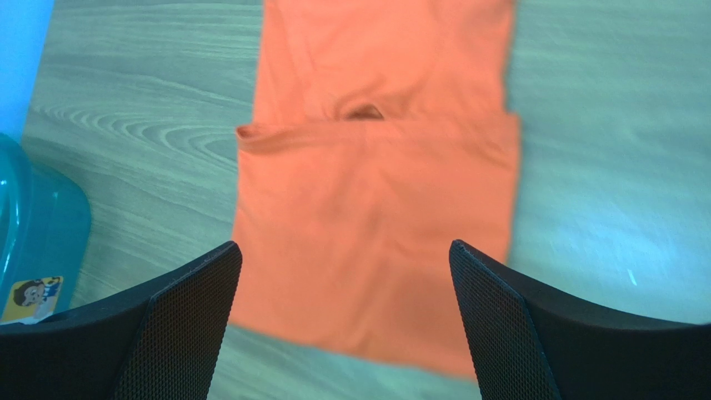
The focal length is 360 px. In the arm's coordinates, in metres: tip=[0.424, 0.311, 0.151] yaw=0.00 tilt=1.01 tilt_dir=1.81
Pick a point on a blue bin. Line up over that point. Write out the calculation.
Blue bin: at (34, 209)
Spot straight below the gripper: (409, 246)
Offset right in the picture ≈ -0.345 m
Offset up in the picture ≈ 0.035 m
Picture right, in the arm's axes = (cos(yaw), sin(yaw)) = (cos(0.00), sin(0.00)) = (1.000, 0.000)
Picture up, in the arm's axes = (-sin(yaw), cos(yaw)) = (0.000, 1.000)
Move = offset right × picture right + offset up × picture up = -0.345 × (1.000, 0.000) + 0.035 × (0.000, 1.000) = (-0.345, 0.035) m
New position = tip + move = (0.424, 0.311) + (-0.345, 0.035) = (0.079, 0.346) m
Distance to move = √((-0.345)² + 0.035²) = 0.347 m
Lined up before the move (within 0.02 m)? 0.347 ≥ 0.02, so no
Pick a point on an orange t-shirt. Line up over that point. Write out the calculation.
Orange t-shirt: at (375, 250)
Spot straight below the gripper: (409, 246)
Offset right in the picture ≈ -0.026 m
Offset up in the picture ≈ -0.003 m
Picture right, in the arm's axes = (cos(yaw), sin(yaw)) = (cos(0.00), sin(0.00)) = (1.000, 0.000)
Picture up, in the arm's axes = (-sin(yaw), cos(yaw)) = (0.000, 1.000)
Move = offset right × picture right + offset up × picture up = -0.026 × (1.000, 0.000) + (-0.003) × (0.000, 1.000) = (-0.026, -0.003) m
New position = tip + move = (0.424, 0.311) + (-0.026, -0.003) = (0.398, 0.308) m
Distance to move = √((-0.026)² + (-0.003)²) = 0.026 m
Lined up before the move (within 0.02 m)? 0.026 ≥ 0.02, so no
